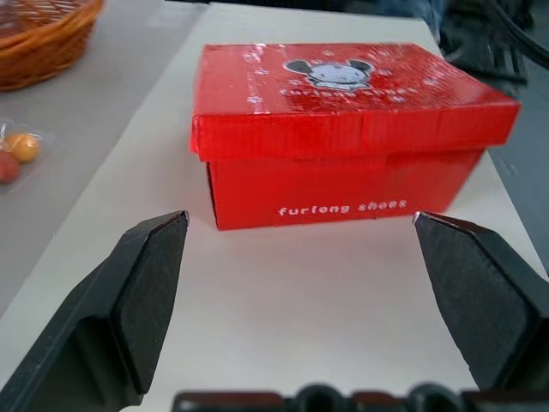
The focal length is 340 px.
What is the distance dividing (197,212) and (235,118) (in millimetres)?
90

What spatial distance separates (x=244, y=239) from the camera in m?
0.234

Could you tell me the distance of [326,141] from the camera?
0.197m

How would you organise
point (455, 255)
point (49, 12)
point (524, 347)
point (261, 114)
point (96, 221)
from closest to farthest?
point (524, 347) < point (455, 255) < point (261, 114) < point (96, 221) < point (49, 12)

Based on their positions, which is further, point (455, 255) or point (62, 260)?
point (62, 260)

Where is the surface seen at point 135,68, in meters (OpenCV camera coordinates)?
(-0.164, -0.163, 0.398)

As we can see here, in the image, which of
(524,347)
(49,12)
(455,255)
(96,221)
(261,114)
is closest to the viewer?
(524,347)

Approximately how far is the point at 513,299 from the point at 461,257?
0.018 m

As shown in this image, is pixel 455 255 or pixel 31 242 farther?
pixel 31 242

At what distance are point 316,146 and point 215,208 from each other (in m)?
0.077

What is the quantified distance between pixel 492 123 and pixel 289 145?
0.411ft

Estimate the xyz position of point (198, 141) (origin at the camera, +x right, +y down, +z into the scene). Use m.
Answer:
(-0.042, -0.036, 0.186)

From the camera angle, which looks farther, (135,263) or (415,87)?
(415,87)

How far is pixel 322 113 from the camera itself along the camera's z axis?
18.9 cm

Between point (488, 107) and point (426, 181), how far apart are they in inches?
2.29

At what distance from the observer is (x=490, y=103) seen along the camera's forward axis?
0.199 metres

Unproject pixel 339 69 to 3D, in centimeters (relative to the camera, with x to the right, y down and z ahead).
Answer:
(4.7, -10.0, 24.7)

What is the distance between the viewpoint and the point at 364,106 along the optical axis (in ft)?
0.643

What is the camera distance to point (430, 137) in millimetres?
205

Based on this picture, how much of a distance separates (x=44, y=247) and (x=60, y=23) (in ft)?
0.811

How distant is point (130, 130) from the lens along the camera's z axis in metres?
0.319

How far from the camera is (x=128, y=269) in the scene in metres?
0.066

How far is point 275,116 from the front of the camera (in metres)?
0.185
